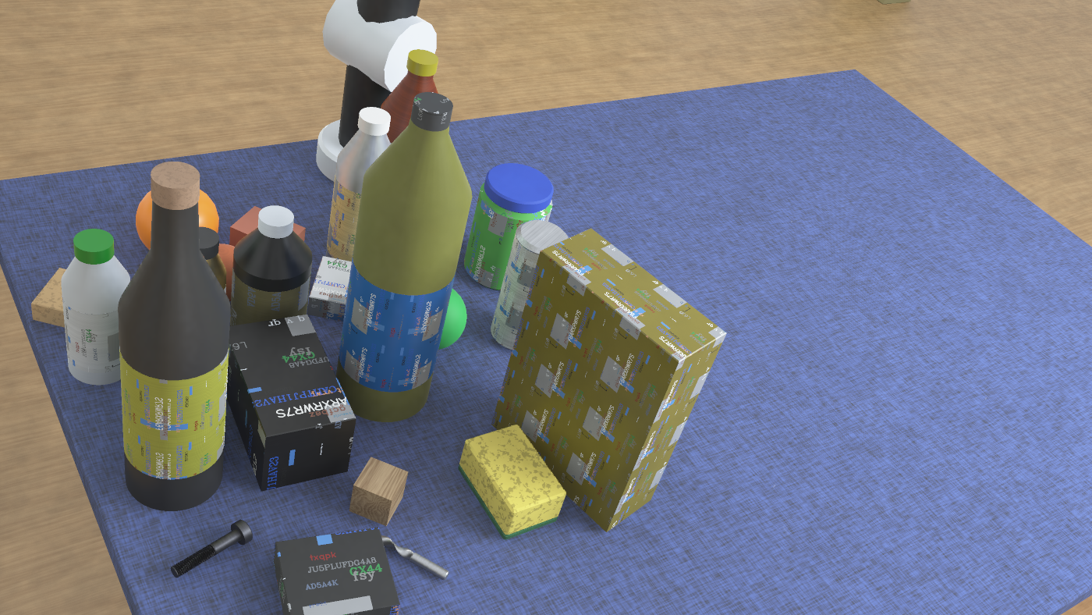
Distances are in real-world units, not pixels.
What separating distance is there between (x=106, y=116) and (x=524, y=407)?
164.3 centimetres

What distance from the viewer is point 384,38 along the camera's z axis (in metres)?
1.110

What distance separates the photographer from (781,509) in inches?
39.46

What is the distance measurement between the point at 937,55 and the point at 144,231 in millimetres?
3097

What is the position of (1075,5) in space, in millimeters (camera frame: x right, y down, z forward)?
(2105, -1202, 4235)

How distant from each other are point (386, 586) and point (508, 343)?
32.5 centimetres

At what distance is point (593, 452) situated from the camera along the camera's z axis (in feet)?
2.975

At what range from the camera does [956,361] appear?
1.240 meters

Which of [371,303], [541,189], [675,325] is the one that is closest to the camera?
[675,325]

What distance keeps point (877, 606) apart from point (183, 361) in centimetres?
62.3

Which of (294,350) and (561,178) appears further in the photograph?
(561,178)

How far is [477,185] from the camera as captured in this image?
128.9 cm

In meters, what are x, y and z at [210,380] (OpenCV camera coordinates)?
(-0.245, 0.053, 0.777)

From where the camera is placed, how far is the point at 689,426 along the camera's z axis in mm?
1058

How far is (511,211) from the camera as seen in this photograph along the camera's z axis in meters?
1.079

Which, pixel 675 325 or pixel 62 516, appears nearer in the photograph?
pixel 675 325

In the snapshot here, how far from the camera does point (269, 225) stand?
36.14 inches
